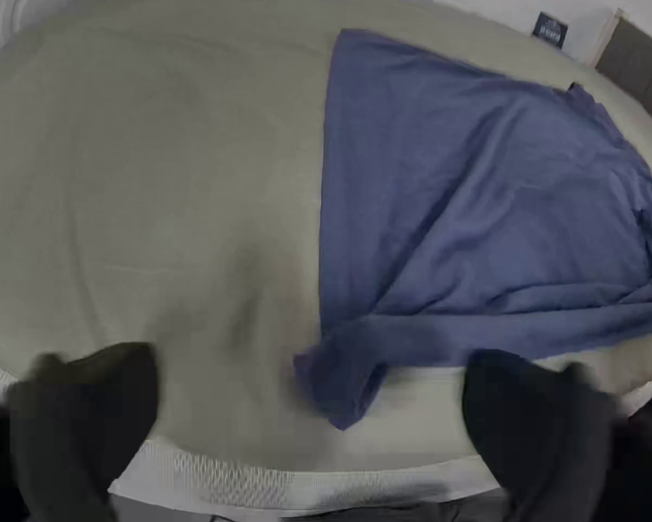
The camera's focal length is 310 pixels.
What is the Euclidean distance between the point at x=354, y=138 and the point at x=52, y=286 in inches? Roughly is fine. Say it as you would aloud.
Ten inches.
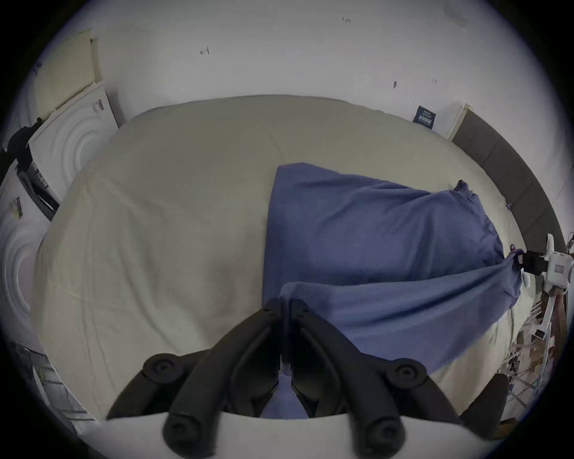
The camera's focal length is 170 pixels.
What is the Euclidean distance between the point at x=346, y=320 and the point at x=365, y=278 in inches? Roughly is fine. Say it as you would aloud.
Two inches.
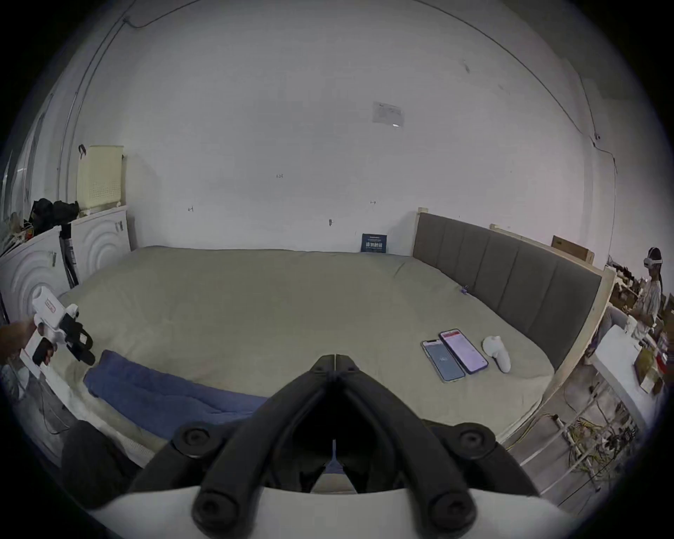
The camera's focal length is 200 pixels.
What is the Euclidean distance between the point at x=257, y=278 and the point at x=286, y=403 in inches? Roughly is fine. Say it as you would aloud.
Thirty-one inches.
